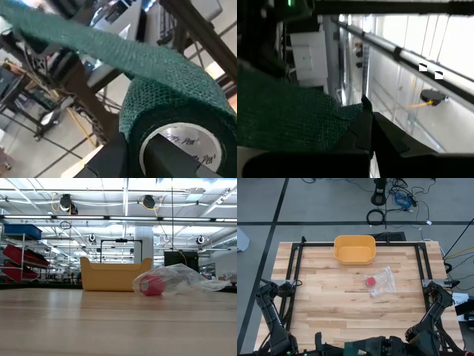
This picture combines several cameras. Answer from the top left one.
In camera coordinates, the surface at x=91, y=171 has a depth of 3in.
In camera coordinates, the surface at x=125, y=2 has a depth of 145in.
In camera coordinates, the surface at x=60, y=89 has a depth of 22in.
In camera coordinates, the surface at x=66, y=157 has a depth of 131in.
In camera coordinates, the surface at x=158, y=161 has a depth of 3in.
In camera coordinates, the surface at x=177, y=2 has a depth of 21in.
